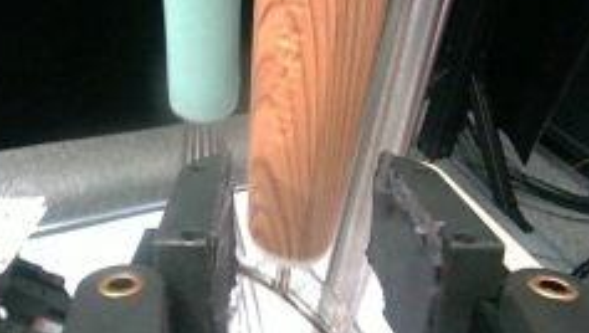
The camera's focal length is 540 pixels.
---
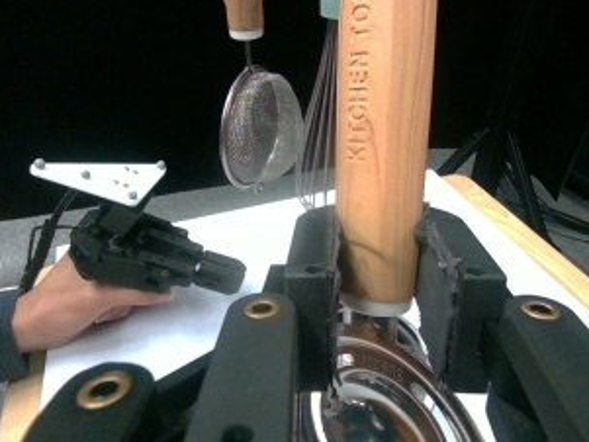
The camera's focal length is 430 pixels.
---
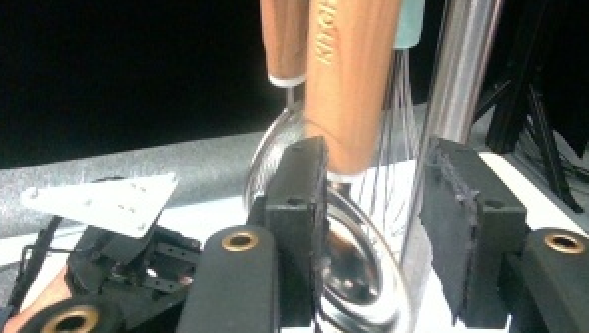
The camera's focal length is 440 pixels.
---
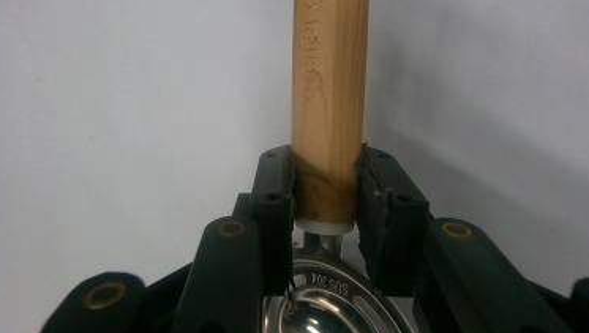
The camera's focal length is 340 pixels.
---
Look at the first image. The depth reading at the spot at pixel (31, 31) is 106.2 cm.
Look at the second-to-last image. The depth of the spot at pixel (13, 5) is 98.3 cm.
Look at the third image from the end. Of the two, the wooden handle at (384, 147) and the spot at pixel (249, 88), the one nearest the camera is the wooden handle at (384, 147).
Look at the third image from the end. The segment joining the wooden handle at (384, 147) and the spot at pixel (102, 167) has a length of 29.1 cm.
